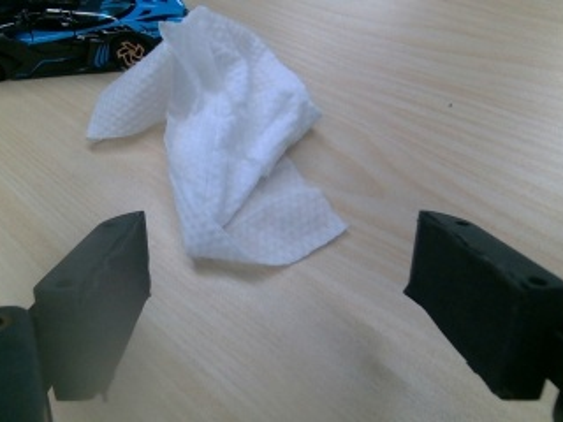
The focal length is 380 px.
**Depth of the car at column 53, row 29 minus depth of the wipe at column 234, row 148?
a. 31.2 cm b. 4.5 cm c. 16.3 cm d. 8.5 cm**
b

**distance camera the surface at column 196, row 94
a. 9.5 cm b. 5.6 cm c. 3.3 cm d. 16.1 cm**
d

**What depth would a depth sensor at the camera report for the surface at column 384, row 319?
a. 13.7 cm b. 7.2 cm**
a

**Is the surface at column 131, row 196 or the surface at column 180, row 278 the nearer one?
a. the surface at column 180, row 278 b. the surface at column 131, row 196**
a

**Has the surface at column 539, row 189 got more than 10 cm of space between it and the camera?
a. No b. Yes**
b

